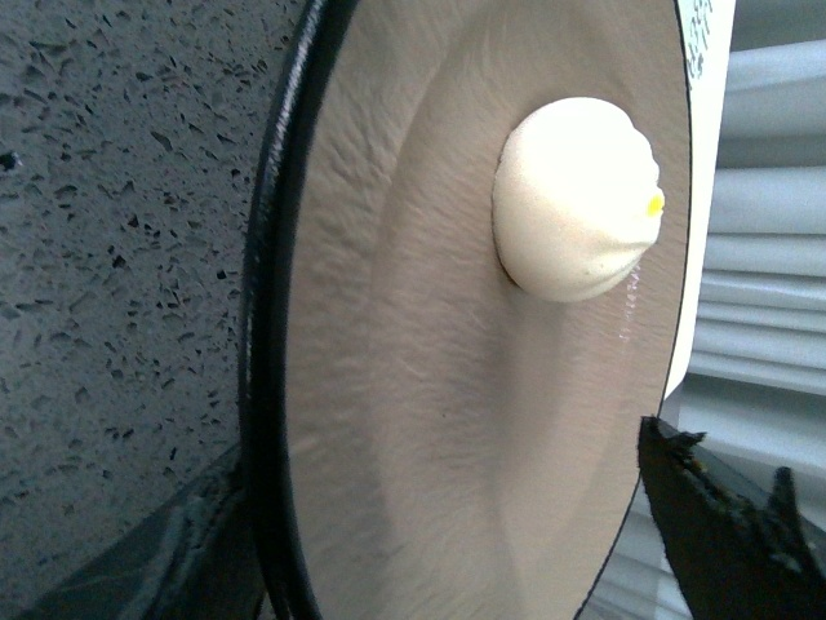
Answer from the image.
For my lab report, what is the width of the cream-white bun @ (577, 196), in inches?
About 1.7 inches.
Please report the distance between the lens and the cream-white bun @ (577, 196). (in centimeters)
Its depth is about 12.4 centimeters.
